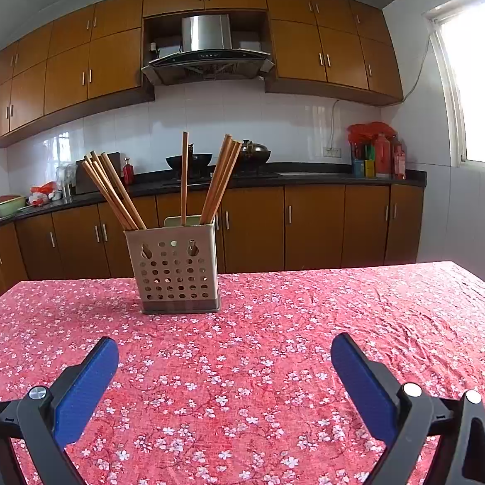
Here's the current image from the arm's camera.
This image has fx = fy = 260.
How wide is the perforated utensil holder at (x=174, y=261), so I know how far to open the claw? Round it. Write numbers in words.
Five inches.
Now determine: the perforated utensil holder at (x=174, y=261) or the chopstick at (x=127, y=201), which is farther from the camera?
The perforated utensil holder.
